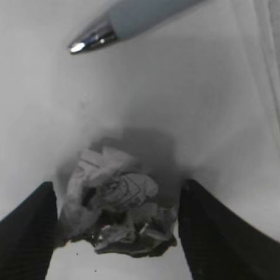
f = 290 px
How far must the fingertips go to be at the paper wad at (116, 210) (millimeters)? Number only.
18
